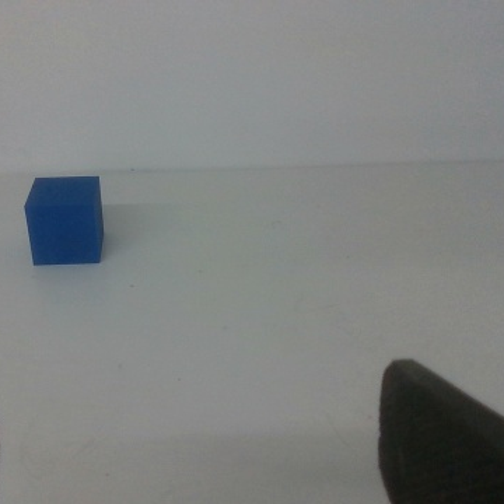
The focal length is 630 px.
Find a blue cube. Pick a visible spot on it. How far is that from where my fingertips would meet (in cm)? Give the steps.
Where the fingertips would meet: pixel (199, 407), depth ≈ 11.9 cm
Blue cube: pixel (65, 216), depth ≈ 46.8 cm
Forward = object depth - fingertip depth = 46.8 - 11.9 = 34.9 cm
Right of the fingertips ≈ -8.8 cm
Down from the fingertips ≈ -5.7 cm
Distance = √(forward² + right² + down²) = √(34.9² + (-8.8)² + (-5.7)²) = 36.4 cm
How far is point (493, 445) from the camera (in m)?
0.08
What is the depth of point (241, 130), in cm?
63.4
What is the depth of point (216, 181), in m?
0.63
